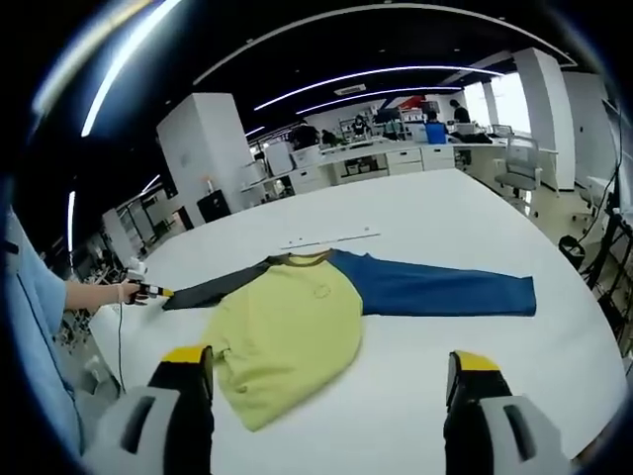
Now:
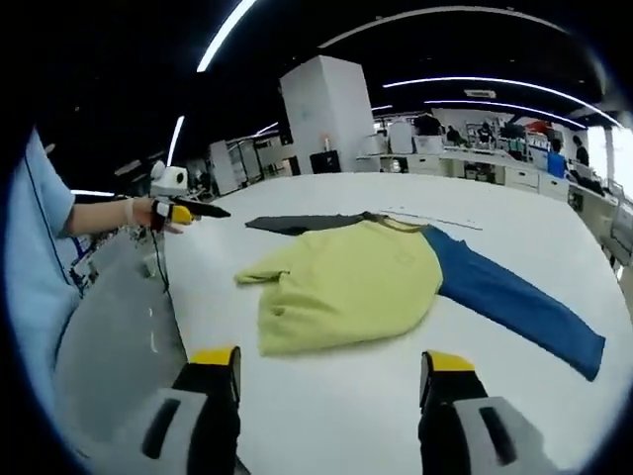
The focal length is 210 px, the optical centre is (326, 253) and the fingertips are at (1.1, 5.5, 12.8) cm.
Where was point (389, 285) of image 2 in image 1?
[319, 325]
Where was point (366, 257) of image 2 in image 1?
[288, 306]
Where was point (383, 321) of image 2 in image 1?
[330, 360]
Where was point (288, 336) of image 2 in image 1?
[262, 406]
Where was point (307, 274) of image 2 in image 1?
[246, 344]
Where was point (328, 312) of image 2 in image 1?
[283, 372]
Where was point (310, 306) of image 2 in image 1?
[265, 374]
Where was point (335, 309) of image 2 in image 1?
[287, 367]
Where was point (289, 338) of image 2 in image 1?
[264, 407]
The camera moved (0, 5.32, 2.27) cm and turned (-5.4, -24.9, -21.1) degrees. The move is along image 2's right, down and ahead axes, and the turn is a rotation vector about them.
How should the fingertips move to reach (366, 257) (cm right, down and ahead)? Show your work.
Same point in image 1: (288, 306)
Lens distortion: small
Without the rotation = (288, 306) rotated by (5.4, 24.9, 21.1) degrees = (366, 285)
Parallax in y = 285 − 257 = 28 px
Pixels from centre = 285 − 253 = 32 px
Depth = (focal length × move down − pixels from centre × move ahead) / parallax = (210 × 5.32 − 32 × 2.27) / 28 = (1117.2 − 72.64) / 28 = 1044.56 / 28 = 37.3 cm
Right of the camera = (x − centre x) × depth / focal length = (366 − 326) × 37.3 / 210 = 7.1 cm
Down from the camera = (y − centre y) × depth / focal length = (257 − 253) × 37.3 / 210 = 0.7 cm
Offset = (right, down, depth) − fingertips = (7.1, 0.7, 37.3) − (1.1, 5.5, 12.8) = (6.0, -4.8, 24.5) cm
Is that point where the fingertips would close? no
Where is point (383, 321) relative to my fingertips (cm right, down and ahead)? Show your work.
Same point in image 1: (330, 360)
Lens distortion: too large to triangulate
Estimated depth ≈ 23.4 cm
Right of the camera ≈ 6.7 cm
Down from the camera ≈ 8.0 cm
Offset = (right, down, depth) − fingertips = (6.7, 8.0, 23.4) − (1.1, 5.5, 12.8) = (5.6, 2.5, 10.6) cm
Is that point where the fingertips would close? no
